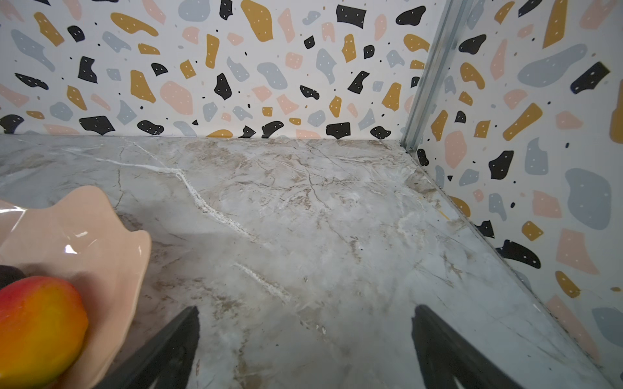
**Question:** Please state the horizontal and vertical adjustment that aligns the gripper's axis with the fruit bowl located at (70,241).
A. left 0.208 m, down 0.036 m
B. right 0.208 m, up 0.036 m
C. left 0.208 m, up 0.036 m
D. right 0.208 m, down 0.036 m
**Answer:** A

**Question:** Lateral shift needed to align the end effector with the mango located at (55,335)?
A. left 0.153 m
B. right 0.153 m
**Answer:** A

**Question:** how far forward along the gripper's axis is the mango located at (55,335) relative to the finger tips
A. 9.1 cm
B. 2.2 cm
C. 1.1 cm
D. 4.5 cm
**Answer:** B

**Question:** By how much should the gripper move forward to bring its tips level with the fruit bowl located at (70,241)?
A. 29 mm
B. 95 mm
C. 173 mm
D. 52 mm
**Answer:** B

